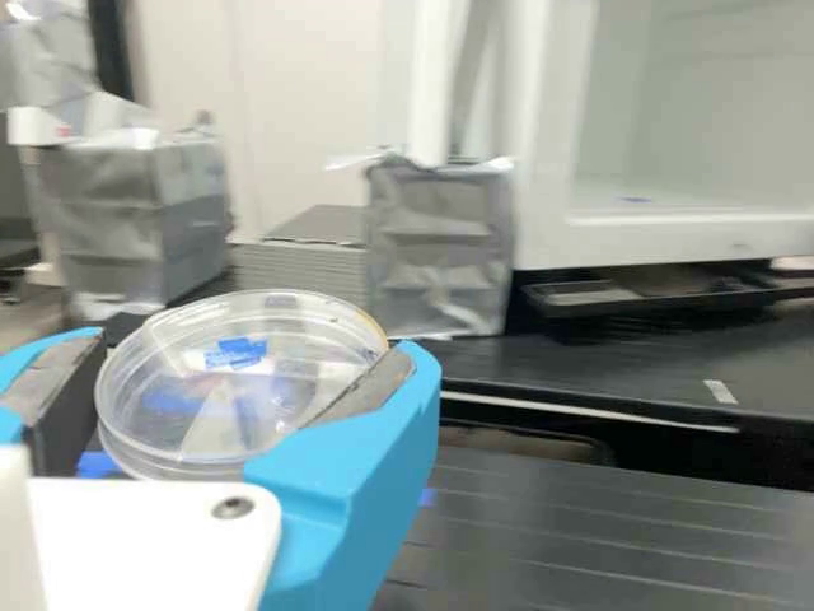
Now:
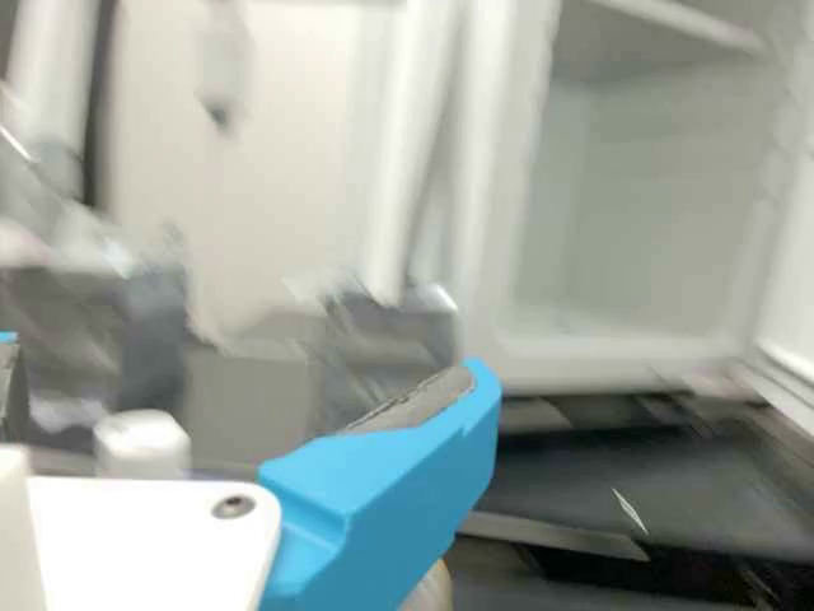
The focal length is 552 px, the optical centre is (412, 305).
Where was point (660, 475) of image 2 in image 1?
[743, 352]
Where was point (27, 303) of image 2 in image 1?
[59, 189]
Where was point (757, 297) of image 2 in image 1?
out of view
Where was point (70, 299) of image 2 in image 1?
[101, 183]
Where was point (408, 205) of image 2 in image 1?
[459, 48]
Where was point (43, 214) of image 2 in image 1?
[60, 88]
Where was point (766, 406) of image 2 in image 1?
out of view
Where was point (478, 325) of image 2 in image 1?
[541, 193]
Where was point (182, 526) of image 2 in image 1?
on the gripper
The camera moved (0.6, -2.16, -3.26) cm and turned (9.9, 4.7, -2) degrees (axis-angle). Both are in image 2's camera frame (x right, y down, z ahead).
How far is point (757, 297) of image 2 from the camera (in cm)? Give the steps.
Same point in image 1: out of view, so can't triangulate
Depth by eye ≈ 53.9 cm
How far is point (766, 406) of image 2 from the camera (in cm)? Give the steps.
Same point in image 1: out of view, so can't triangulate
Depth by eye ≈ 56.5 cm
